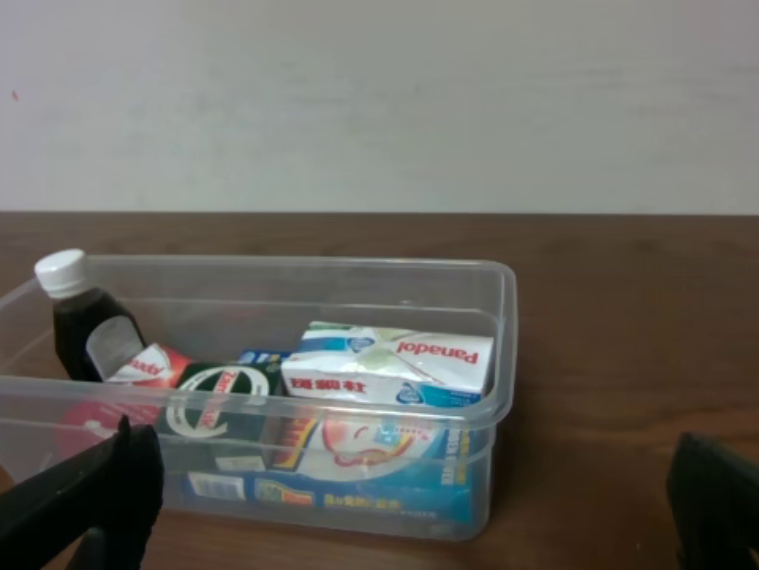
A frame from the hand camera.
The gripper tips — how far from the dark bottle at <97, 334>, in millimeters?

320mm, roughly.

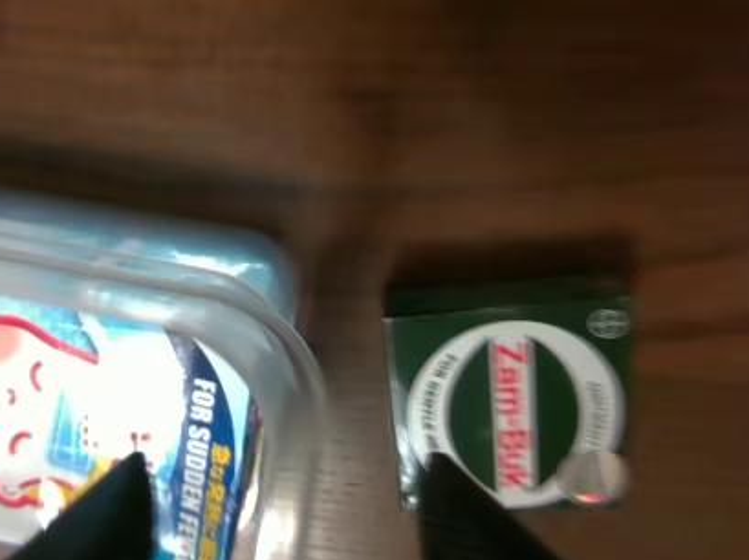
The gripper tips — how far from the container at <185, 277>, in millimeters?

101mm, roughly.

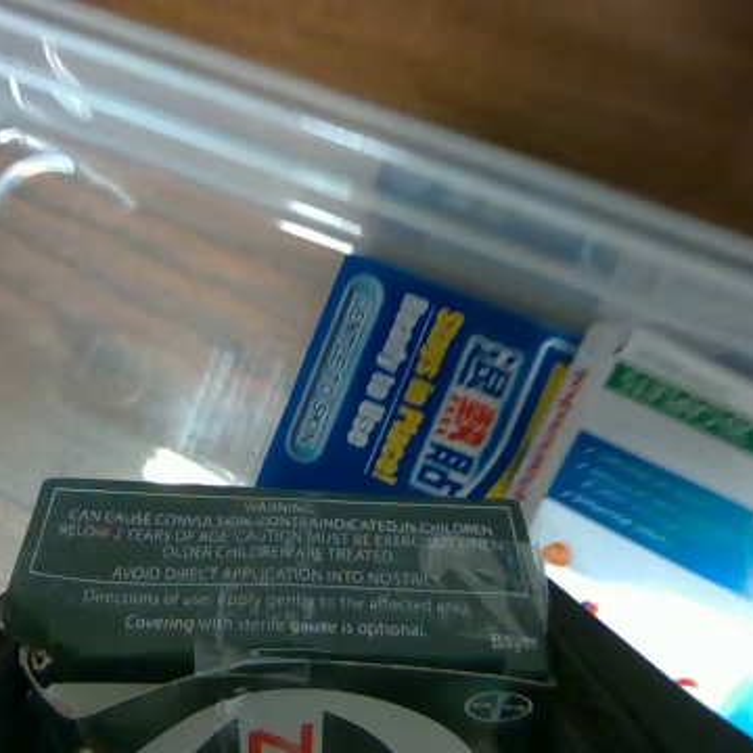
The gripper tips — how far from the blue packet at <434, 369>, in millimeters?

75mm, roughly.

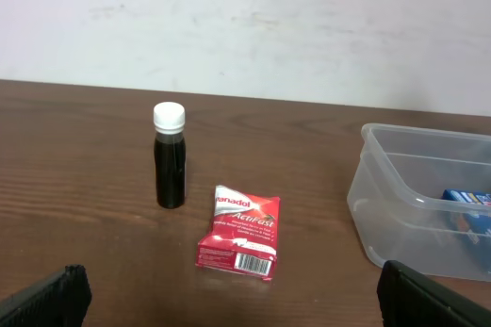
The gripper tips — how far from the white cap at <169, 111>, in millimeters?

220mm, roughly.

